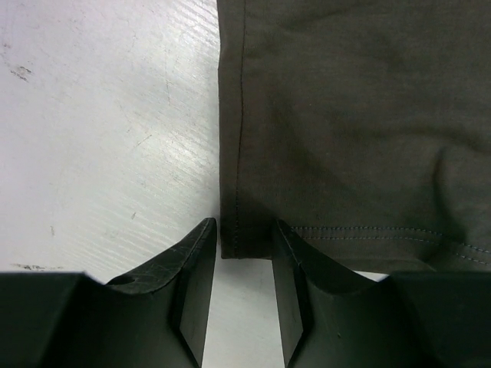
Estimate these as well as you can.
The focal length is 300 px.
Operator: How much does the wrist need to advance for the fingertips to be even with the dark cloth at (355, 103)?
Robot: 2.7 cm along the approach axis.
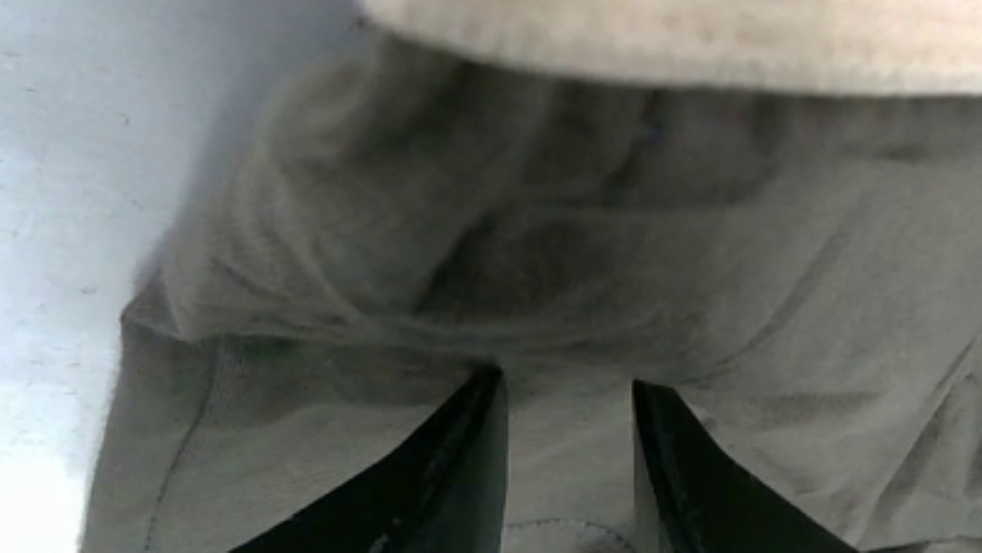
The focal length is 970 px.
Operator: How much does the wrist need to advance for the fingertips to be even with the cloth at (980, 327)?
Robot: 1.6 cm along the approach axis.
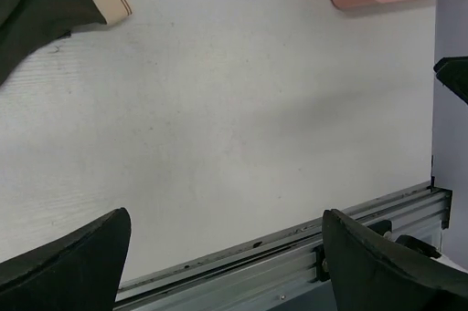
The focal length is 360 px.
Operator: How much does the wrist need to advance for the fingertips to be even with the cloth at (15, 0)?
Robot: 25.1 cm along the approach axis.
